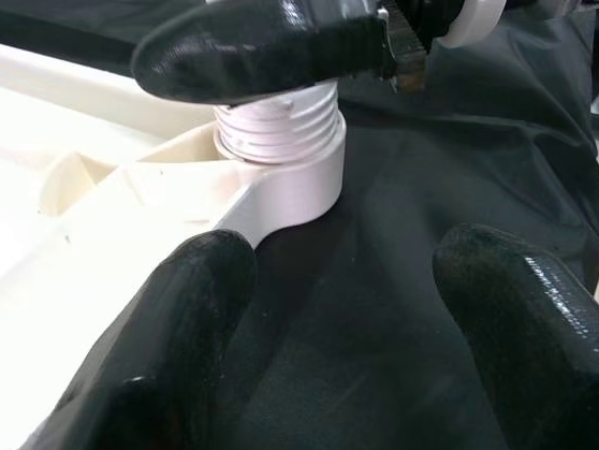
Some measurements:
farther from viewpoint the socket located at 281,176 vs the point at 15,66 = point at 15,66
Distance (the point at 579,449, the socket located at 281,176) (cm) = 12.4
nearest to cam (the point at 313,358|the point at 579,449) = point at 579,449
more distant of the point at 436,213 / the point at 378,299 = point at 436,213
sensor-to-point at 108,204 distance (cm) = 16.3
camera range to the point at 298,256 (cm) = 17.1
